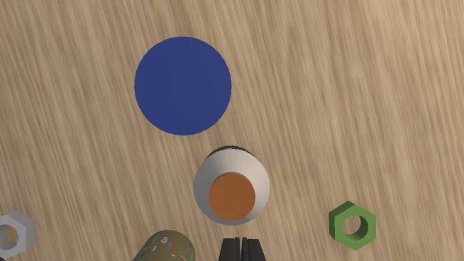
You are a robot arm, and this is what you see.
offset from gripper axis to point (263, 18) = Right 3.2 centimetres, then up 4.1 centimetres
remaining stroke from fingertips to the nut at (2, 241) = 17.3 centimetres
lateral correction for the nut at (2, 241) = Left
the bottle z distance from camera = 24.1 centimetres
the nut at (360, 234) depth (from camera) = 36.3 centimetres
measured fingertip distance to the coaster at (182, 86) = 24.4 centimetres
